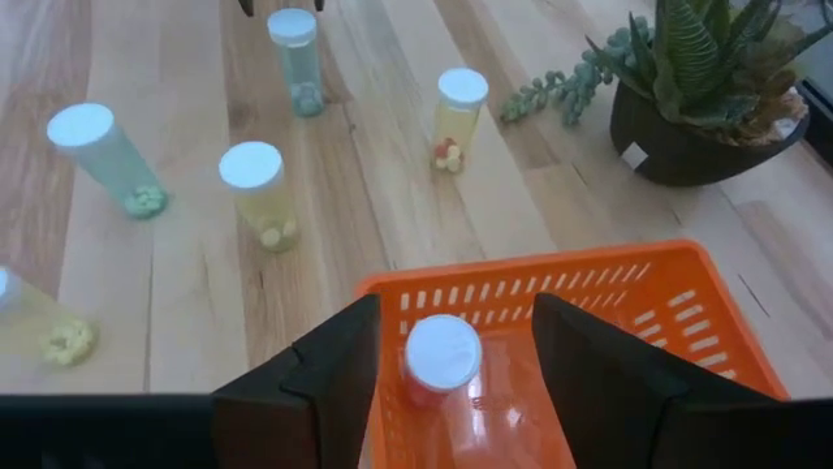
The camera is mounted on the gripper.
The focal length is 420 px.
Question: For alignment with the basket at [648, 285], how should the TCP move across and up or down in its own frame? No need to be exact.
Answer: Shift 10 centimeters right and 4 centimeters down.

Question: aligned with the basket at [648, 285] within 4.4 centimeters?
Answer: No.

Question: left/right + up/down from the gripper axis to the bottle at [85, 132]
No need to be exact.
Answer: The gripper should go 16 centimeters left and 3 centimeters up.

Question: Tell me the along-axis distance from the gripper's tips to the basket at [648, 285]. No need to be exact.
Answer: Still 9 centimeters.

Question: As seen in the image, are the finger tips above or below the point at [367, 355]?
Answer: In the image, the finger tips are above the point at [367, 355].

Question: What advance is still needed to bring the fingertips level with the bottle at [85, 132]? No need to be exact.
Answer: About 9 centimeters.

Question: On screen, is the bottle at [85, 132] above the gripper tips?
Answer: Yes.

